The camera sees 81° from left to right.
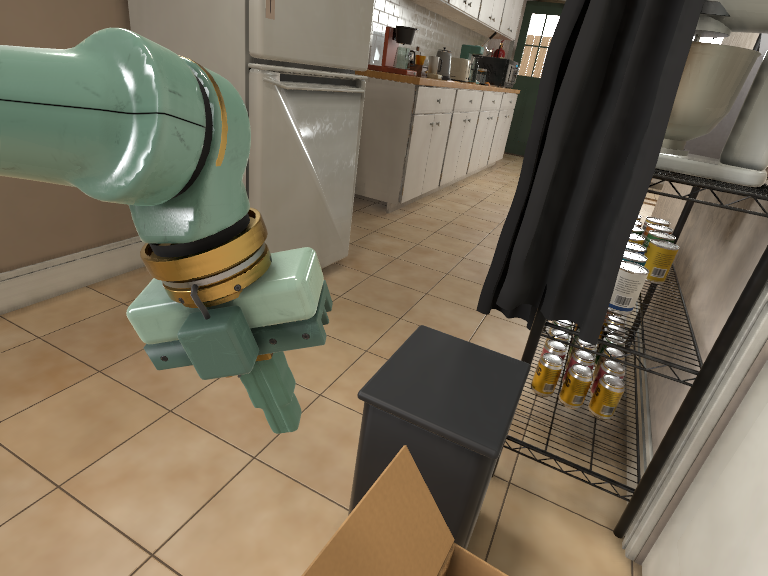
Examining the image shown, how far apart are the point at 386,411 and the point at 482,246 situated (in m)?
2.266

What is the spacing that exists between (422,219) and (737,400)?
2.540m

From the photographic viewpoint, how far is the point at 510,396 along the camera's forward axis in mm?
810

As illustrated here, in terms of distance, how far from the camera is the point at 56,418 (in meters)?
1.185

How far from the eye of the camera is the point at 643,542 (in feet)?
3.300

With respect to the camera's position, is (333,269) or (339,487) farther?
(333,269)

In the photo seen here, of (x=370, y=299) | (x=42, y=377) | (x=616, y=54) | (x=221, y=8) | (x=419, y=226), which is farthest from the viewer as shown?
(x=419, y=226)

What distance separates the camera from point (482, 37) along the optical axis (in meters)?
5.214

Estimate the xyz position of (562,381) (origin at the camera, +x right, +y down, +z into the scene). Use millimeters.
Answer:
(547, 287, 1377)

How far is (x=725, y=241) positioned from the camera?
1.164 metres

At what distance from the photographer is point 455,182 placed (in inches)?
178.27

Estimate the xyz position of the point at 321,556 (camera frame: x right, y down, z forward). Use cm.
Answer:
(-5.2, 22.3, 37.3)

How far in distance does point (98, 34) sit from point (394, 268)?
7.147 ft

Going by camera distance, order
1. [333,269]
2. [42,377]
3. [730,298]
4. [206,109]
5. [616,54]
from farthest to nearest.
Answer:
[333,269], [42,377], [730,298], [616,54], [206,109]

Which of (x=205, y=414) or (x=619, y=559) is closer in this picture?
(x=619, y=559)

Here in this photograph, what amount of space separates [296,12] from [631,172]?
3.955ft

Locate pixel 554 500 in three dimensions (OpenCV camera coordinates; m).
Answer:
(0.440, 0.549, 1.160)

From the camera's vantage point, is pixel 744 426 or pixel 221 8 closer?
pixel 744 426

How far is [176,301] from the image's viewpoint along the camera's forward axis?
25.3 centimetres

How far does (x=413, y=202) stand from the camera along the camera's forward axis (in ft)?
11.889

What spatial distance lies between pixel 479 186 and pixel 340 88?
295.3 cm

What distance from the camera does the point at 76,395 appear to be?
126.8cm

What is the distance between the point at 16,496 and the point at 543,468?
50.26 inches
